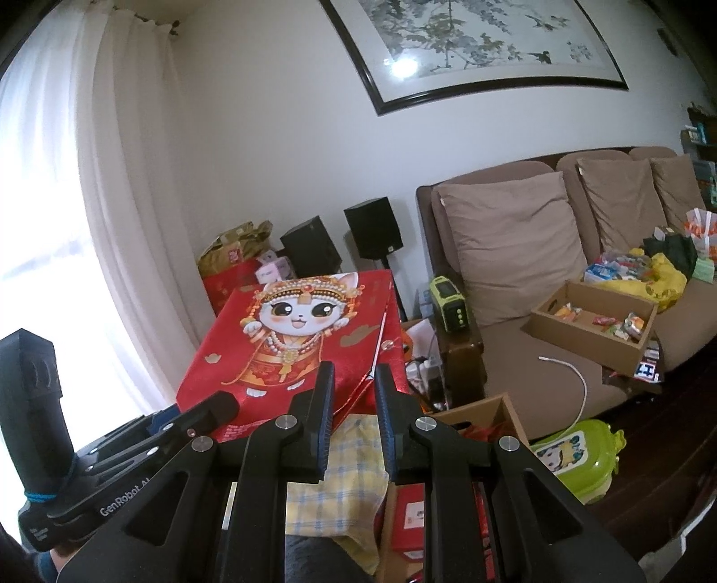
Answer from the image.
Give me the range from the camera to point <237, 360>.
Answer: I'd estimate 183 mm.
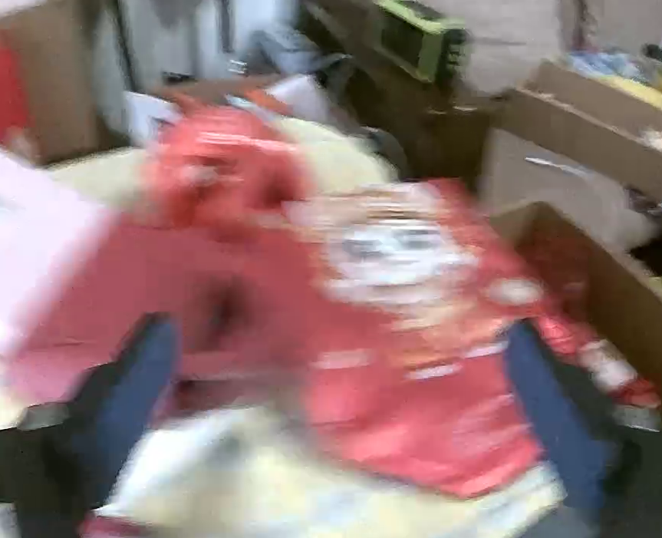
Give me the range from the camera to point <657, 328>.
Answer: I'd estimate 413 mm.
